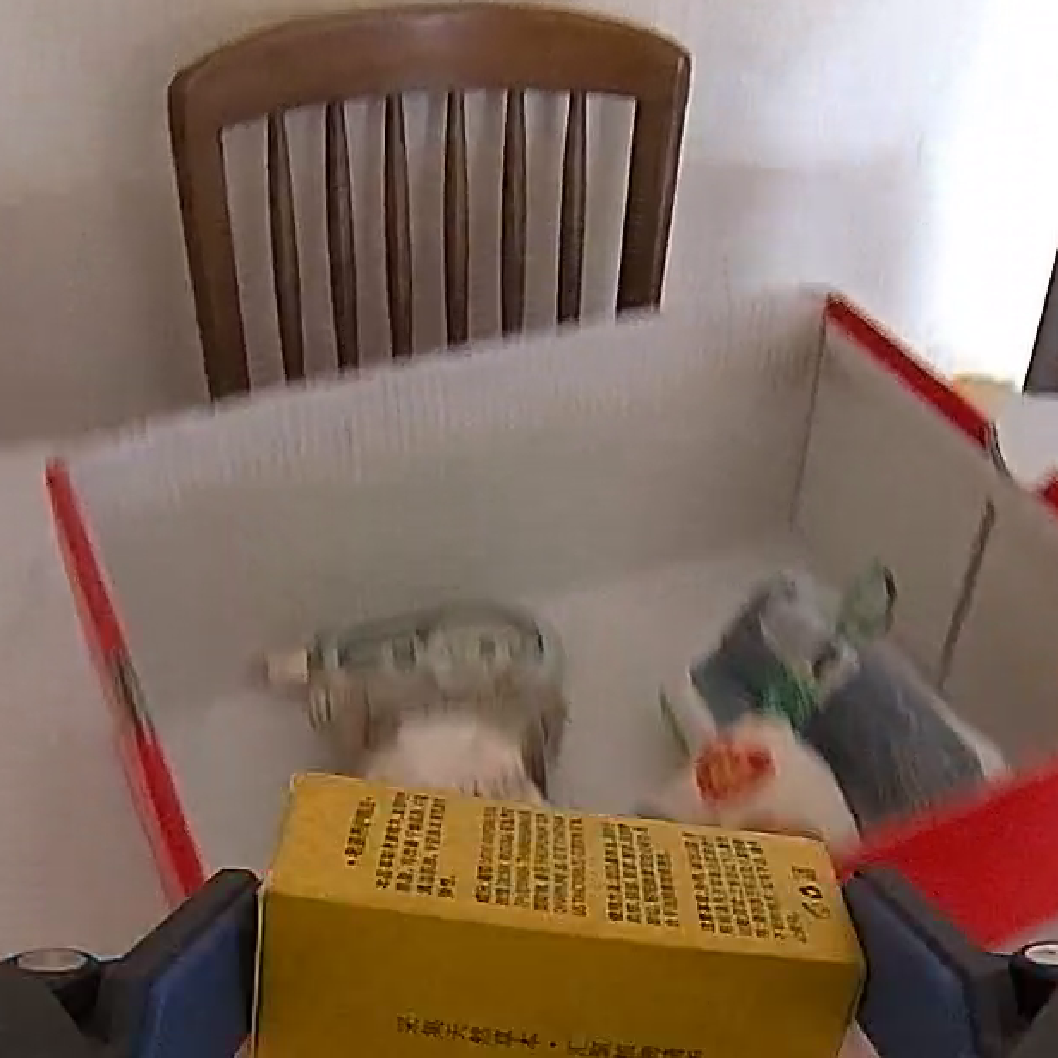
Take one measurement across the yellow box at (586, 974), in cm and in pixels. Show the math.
Actual size ≈ 6.1 cm
Endpoints: (259, 930), (853, 1011)
Apparent size = √((853 − 259)² + (1011 − 930)²) = 599 px
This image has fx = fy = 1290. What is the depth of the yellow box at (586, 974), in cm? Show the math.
Depth = focal length × actual size / apparent size = 1290 × 6.1 / 599 = 13.1 cm
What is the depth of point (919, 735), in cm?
36.7
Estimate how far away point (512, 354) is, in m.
0.412
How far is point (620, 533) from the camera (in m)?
0.477
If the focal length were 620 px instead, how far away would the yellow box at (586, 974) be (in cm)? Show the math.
Depth = focal length × actual size / apparent size = 620 × 6.1 / 599 = 6.3 cm
